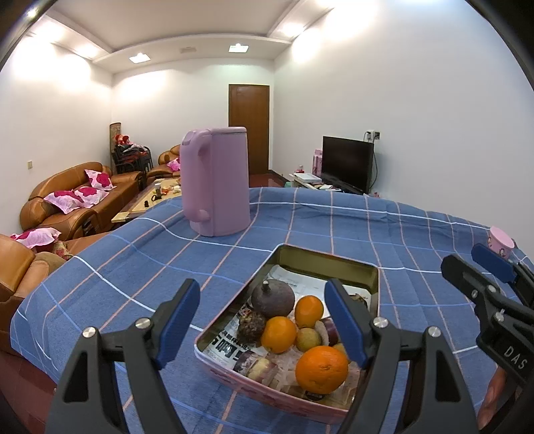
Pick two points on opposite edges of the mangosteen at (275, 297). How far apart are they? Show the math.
Physical size ≈ 4.7 cm
Endpoints: (251, 301), (294, 295)
Apparent size = √((294 - 251)² + (301 - 295)²) = 43 px
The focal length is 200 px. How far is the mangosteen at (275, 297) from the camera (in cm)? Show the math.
Depth = focal length × physical size / apparent size = 200 × 4.7 / 43 = 21.9 cm
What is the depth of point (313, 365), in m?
0.132
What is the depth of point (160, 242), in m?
0.357
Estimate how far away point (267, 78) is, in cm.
353.0
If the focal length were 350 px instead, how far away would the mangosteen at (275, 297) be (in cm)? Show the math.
Depth = focal length × physical size / apparent size = 350 × 4.7 / 43 = 38.3 cm
